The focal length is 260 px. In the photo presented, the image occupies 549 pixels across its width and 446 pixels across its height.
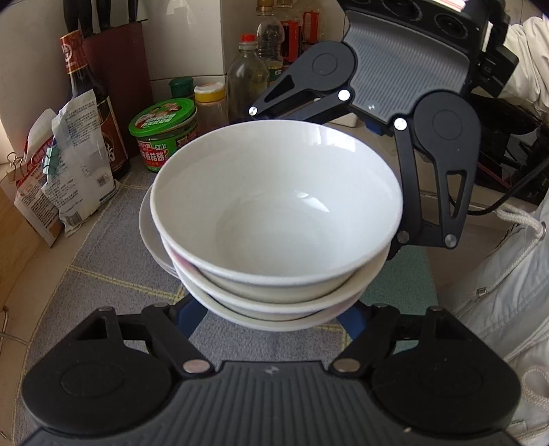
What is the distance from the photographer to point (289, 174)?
0.147 metres

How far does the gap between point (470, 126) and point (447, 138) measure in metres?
0.016

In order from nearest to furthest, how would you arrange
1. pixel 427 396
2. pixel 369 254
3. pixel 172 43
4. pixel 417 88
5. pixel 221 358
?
pixel 427 396 → pixel 369 254 → pixel 417 88 → pixel 221 358 → pixel 172 43

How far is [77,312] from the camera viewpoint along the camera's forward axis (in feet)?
0.666

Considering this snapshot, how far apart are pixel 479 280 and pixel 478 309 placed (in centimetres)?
6.4

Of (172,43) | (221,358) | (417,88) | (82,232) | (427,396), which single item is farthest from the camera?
(172,43)

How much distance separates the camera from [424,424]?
0.034m

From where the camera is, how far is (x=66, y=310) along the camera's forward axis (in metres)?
0.202

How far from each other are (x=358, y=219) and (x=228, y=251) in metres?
0.068

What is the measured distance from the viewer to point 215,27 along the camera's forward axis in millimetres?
300

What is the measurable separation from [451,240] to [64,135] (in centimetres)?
38.7

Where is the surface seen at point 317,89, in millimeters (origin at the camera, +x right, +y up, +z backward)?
(29, 88, -141)

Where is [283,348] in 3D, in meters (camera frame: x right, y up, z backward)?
(0.009, -0.098, -0.197)

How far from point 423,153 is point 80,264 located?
0.345 metres

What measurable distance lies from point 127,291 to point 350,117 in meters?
0.458

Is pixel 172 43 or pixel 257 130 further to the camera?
pixel 172 43

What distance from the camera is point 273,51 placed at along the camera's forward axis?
1.291 ft

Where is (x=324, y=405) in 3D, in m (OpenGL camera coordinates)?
(0.011, -0.037, -0.044)

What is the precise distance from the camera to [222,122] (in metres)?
0.379

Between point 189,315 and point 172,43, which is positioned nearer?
point 189,315

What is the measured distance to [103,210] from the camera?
0.298 m

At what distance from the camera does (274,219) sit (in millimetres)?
143

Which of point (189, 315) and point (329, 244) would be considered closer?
point (189, 315)
